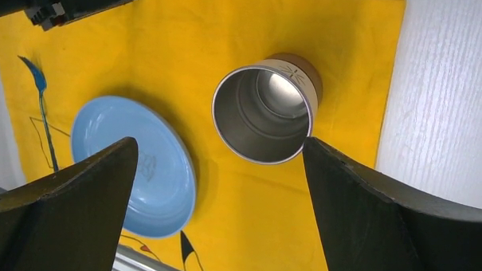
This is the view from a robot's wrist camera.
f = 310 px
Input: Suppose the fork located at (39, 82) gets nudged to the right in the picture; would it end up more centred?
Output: Yes
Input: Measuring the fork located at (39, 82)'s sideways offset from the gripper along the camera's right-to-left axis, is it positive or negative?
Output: Positive
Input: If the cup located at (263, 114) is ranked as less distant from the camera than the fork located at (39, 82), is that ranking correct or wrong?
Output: Correct
